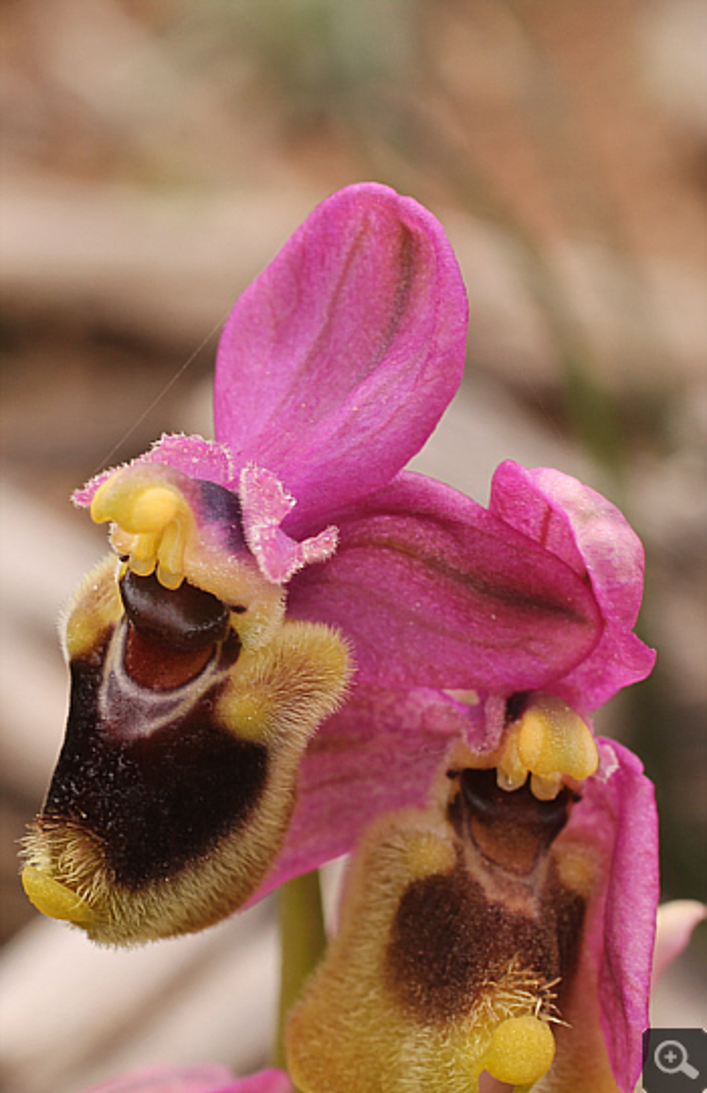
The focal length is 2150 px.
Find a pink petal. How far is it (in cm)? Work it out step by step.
Position in the image: (344, 350)
Edges: (295, 524), (405, 201)
Span in pixels = √((405 - 295)² + (524 - 201)²) = 341 px
True span ≈ 1.2 cm
Distance = focal length × true span / span in pixels = 2150 × 1.2 / 341 = 7.6 cm
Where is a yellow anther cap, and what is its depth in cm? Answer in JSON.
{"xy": [556, 740], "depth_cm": 7.7}
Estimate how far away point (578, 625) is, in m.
0.076
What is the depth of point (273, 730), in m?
0.073
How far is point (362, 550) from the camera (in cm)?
7.7
